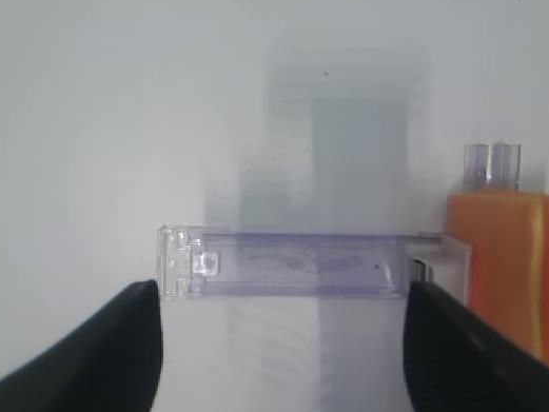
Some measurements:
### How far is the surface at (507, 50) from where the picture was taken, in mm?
Around 273 millimeters.

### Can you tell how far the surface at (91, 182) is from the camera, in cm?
Around 27.7 centimeters.

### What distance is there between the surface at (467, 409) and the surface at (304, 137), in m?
Around 0.204 meters.

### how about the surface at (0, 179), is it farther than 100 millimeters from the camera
Yes.

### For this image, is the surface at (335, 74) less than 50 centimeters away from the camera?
Yes.

